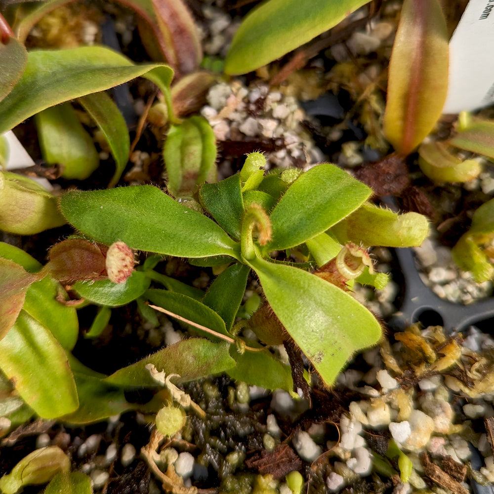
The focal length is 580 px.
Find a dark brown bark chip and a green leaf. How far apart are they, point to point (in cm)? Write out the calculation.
Dark brown bark chip: pixel (275, 461), depth ≈ 10.2 cm
Green leaf: pixel (145, 222), depth ≈ 9.4 cm
Difference in the image plane ≈ 4.7 cm
Depth difference = 10.2 - 9.4 = 0.8 cm
Straight-line distance = √(difference in the image plane² + depth difference²) = √(4.7² + 0.8²) = 4.8 cm
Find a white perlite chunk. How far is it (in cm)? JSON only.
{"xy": [419, 430], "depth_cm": 10.1}
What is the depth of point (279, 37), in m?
0.113
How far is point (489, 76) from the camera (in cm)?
11.8
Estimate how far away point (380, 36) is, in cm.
13.2
